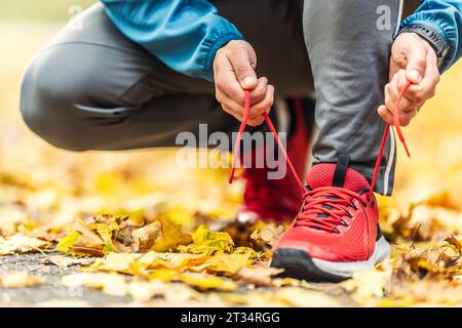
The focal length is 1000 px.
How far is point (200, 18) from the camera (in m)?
1.802
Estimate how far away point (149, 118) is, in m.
2.107
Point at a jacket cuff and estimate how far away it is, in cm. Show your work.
Position in the image: (437, 29)
Edges: (416, 12), (455, 55)
Span in the image = sqrt((455 - 416)^2 + (55 - 12)^2) = 58 px
Actual span: about 9.5 cm
Distance = focal length * actual span / span in the image = 1000 * 9.5 / 58 = 163.8 cm
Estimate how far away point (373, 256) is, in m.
1.603
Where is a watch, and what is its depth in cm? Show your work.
Position in the image: (430, 39)
Edges: (409, 25), (448, 52)
Span in the image = sqrt((448 - 409)^2 + (52 - 25)^2) = 47 px
Actual span: about 7.7 cm
Distance = focal length * actual span / span in the image = 1000 * 7.7 / 47 = 163.8 cm
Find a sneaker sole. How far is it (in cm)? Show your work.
Position in the image: (322, 267)
Edges: (271, 265), (389, 254)
Span in the image = sqrt((389 - 271)^2 + (265 - 254)^2) = 119 px
Actual span: about 17.9 cm
Distance = focal length * actual span / span in the image = 1000 * 17.9 / 119 = 150.4 cm
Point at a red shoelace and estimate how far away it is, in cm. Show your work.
Position in the image: (323, 198)
Edges: (231, 171), (410, 155)
Span in the image = sqrt((410 - 231)^2 + (171 - 155)^2) = 180 px
Actual span: about 28.5 cm
Distance = focal length * actual span / span in the image = 1000 * 28.5 / 180 = 158.3 cm
